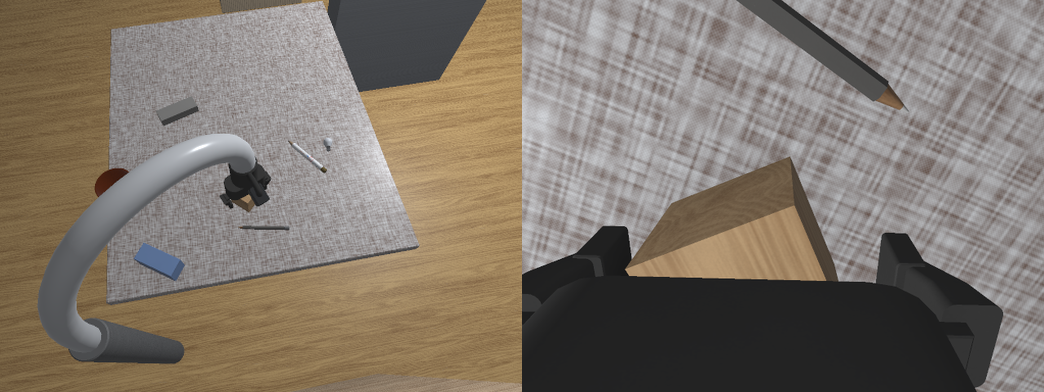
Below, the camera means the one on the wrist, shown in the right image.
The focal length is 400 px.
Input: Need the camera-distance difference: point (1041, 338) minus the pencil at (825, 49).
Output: 5.8 centimetres
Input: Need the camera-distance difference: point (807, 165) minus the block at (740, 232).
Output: 5.3 centimetres
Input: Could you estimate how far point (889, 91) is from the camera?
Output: 15.7 centimetres
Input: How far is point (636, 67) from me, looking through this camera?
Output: 16.1 centimetres
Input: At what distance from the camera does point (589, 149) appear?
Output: 17.2 centimetres
